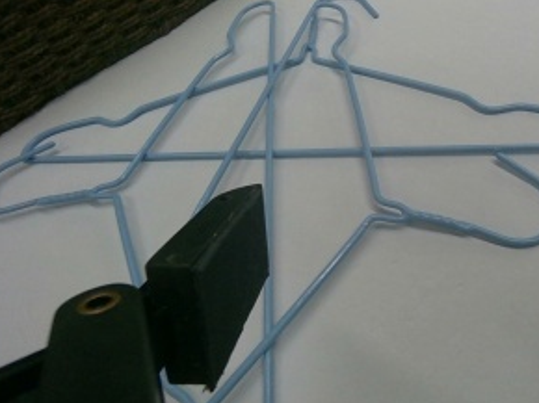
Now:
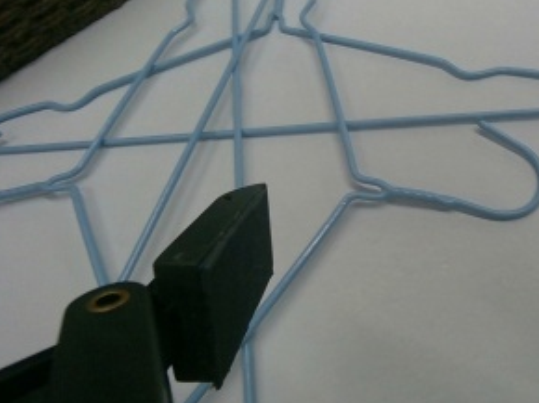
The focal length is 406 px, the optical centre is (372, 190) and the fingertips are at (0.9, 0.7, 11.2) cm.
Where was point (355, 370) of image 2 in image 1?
[369, 384]
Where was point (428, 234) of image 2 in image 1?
[445, 258]
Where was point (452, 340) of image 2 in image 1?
[464, 360]
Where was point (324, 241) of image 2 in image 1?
[346, 259]
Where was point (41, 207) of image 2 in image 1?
[86, 212]
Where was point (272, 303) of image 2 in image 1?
[293, 315]
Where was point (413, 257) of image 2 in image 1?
[430, 278]
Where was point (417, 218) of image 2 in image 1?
[434, 241]
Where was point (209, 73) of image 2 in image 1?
[245, 97]
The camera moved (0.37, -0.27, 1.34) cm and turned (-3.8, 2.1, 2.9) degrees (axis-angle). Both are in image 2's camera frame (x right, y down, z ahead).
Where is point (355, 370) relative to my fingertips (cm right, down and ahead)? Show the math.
In image 1: (369, 384)
Lens distortion: small
Without the rotation = (369, 384) rotated by (3.8, -2.1, -2.9) degrees = (363, 352)
Disparity in y = 352 - 370 = -18 px
Pixels from centre = 352 - 190 = 162 px
Depth = (focal length * move down - pixels from centre * move ahead) / disparity = (406 * (-0.27) - 162 * 1.34) / (-18) = (-109.62 - 217.08) / (-18) = -326.7 / (-18) = 18.1 cm
Right of the camera = (x - centre x) * depth / focal length = (355 - 372) * 18.1 / 406 = -0.8 cm
Down from the camera = (y - centre y) * depth / focal length = (370 - 190) * 18.1 / 406 = 8.0 cm
Offset = (right, down, depth) - fingertips = (-0.8, 8.0, 18.1) - (0.9, 0.7, 11.2) = (-1.7, 7.3, 6.9) cm
Between the fingers? no
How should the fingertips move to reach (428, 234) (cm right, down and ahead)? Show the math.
In image 1: (445, 258)
Lens distortion: small
Without the rotation = (445, 258) rotated by (3.8, -2.1, -2.9) degrees = (432, 227)
Disparity in y = 227 - 234 = -7 px, too small to triangulate
Depth ~ 20.4 cm
Right of the camera = (x - centre x) * depth / focal length = (428 - 372) * 20.4 / 406 = 2.8 cm
Down from the camera = (y - centre y) * depth / focal length = (234 - 190) * 20.4 / 406 = 2.2 cm
Offset = (right, down, depth) - fingertips = (2.8, 2.2, 20.4) - (0.9, 0.7, 11.2) = (1.9, 1.5, 9.2) cm
Between the fingers? no
